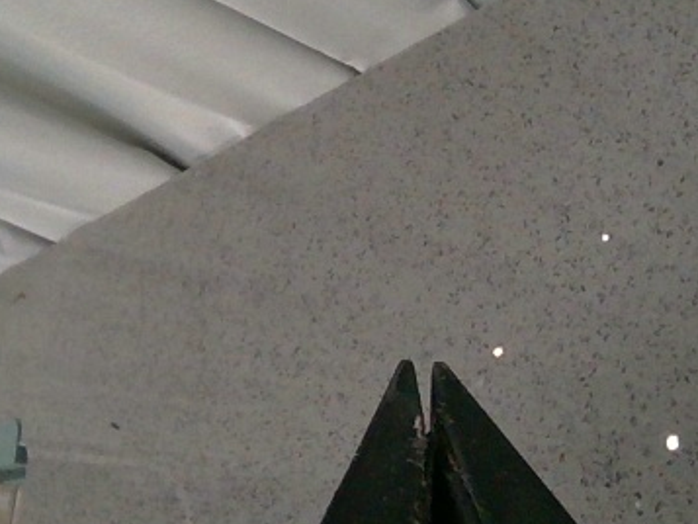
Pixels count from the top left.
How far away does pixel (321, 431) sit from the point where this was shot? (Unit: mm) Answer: Approximately 399 mm.
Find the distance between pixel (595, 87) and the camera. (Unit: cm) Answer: Its depth is about 33.5 cm.
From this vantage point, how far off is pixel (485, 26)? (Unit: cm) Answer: Its depth is about 39.0 cm.
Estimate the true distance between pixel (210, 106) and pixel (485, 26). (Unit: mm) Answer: Estimated: 186 mm.
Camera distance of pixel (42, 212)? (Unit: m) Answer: 0.648 m from the camera.
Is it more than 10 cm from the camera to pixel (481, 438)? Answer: nope
